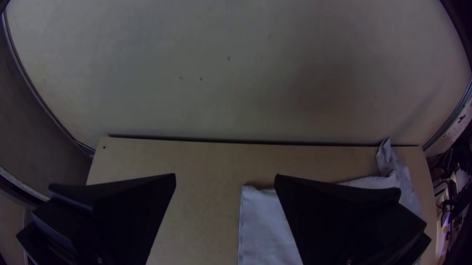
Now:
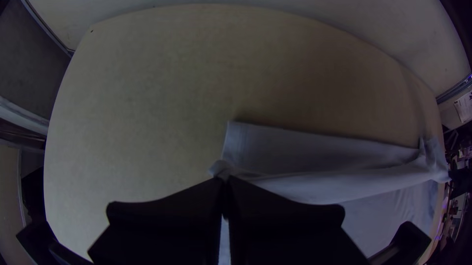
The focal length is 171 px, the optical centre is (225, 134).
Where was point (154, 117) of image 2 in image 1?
[181, 255]
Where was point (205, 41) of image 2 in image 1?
[213, 191]
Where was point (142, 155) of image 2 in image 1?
out of view
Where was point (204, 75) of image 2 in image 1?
[215, 225]
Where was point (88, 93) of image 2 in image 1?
hidden
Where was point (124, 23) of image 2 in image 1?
[135, 150]
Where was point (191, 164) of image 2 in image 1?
out of view
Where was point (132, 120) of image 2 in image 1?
[163, 256]
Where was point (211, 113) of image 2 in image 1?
[223, 254]
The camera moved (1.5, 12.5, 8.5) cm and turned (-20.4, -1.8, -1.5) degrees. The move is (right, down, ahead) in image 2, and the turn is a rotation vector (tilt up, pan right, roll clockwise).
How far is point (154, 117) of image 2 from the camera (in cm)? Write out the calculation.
Match in image 1: (181, 255)
Lens distortion: too large to triangulate
Estimated depth ≈ 18.4 cm
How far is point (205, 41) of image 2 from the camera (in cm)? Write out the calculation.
Match in image 1: (213, 191)
Lens distortion: too large to triangulate
Estimated depth ≈ 21.3 cm
